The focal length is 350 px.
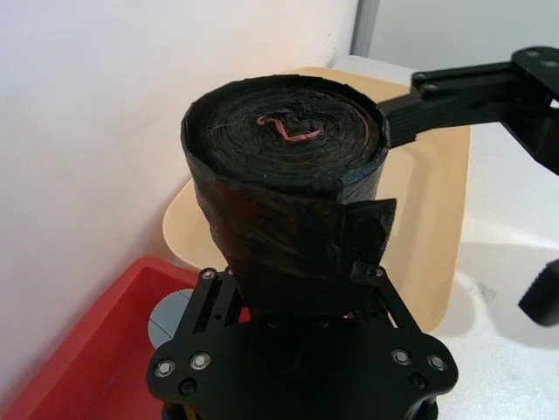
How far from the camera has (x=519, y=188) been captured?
1.457 ft

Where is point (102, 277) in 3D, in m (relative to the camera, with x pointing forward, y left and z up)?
(0.276, 0.143, -0.054)

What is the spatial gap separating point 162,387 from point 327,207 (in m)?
0.065

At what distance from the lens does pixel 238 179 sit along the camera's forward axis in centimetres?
7.4

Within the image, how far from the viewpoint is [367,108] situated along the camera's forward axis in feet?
0.301

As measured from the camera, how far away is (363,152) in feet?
0.264

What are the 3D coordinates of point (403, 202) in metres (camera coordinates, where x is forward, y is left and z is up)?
(0.416, -0.151, 0.010)

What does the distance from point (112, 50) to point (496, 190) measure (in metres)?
0.454

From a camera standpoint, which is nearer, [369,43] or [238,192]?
[238,192]

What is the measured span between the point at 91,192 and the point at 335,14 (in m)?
0.527

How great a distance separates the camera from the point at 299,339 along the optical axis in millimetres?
102

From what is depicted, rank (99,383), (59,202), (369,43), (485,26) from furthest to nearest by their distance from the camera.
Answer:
(369,43)
(485,26)
(99,383)
(59,202)

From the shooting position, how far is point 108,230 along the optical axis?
26.8 centimetres

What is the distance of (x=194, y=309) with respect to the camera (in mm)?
126

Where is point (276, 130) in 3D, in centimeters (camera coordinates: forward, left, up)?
(8.6, 0.1, 2.0)

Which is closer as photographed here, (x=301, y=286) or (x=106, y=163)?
(x=301, y=286)

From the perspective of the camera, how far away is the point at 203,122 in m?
0.086

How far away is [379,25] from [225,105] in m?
0.726

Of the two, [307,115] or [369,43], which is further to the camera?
[369,43]

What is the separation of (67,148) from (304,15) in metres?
0.387

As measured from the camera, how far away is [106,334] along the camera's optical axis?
252 mm

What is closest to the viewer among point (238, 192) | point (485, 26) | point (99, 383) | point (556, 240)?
point (238, 192)

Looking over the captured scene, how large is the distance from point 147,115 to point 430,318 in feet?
0.871
